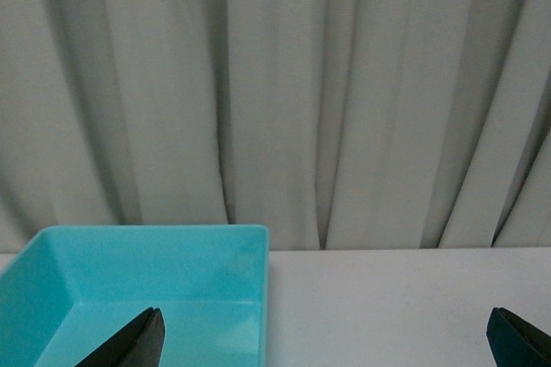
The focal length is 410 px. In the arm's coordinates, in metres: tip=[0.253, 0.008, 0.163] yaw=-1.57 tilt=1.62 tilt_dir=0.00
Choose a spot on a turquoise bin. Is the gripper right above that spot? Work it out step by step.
Turquoise bin: at (79, 281)
Spot straight below the gripper: below the picture
Gap right in the picture ≈ -0.236 m
Gap up in the picture ≈ 0.301 m
Picture right, in the arm's axes = (cos(yaw), sin(yaw)) = (cos(-1.57), sin(-1.57)) = (0.001, -1.000)
Picture up, in the arm's axes = (-sin(yaw), cos(yaw)) = (1.000, 0.001)
Move = gap right × picture right + gap up × picture up = -0.236 × (0.001, -1.000) + 0.301 × (1.000, 0.001) = (0.301, 0.236) m
Target = tip + move = (0.253, 0.008) + (0.301, 0.236) = (0.554, 0.244) m
Length of the move = √(0.301² + 0.236²) = 0.382 m
Lined up (within 0.02 m)? 0.382 ≥ 0.02, so no
